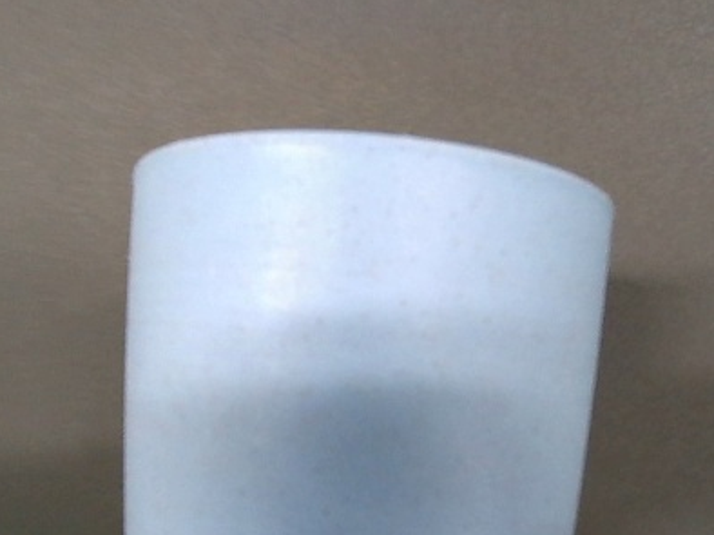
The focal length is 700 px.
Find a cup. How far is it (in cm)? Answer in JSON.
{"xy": [365, 311], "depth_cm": 8.6}
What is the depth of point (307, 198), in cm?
8.4
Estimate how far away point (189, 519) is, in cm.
9.4
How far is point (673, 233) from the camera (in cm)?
16.7
